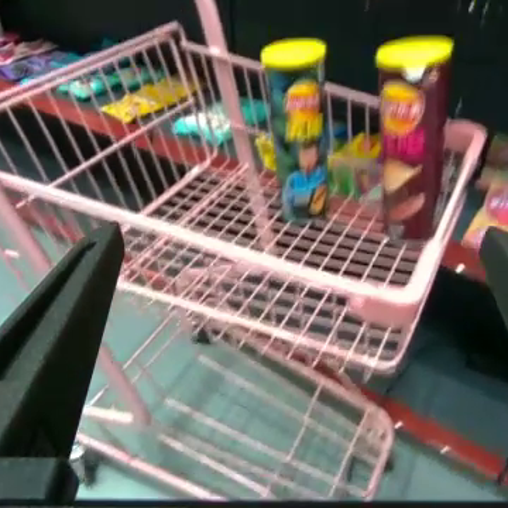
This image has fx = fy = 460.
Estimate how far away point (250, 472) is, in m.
0.922
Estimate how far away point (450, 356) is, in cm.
100.8
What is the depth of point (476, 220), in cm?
71.8
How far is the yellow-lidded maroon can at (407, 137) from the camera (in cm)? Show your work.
True size ≈ 6.0 cm
Edge pixels: (381, 137), (443, 137)
Size in pixels = 443 - 381 = 62 px
Depth = focal length × true size / size in pixels = 460 × 6.0 / 62 = 44.5 cm
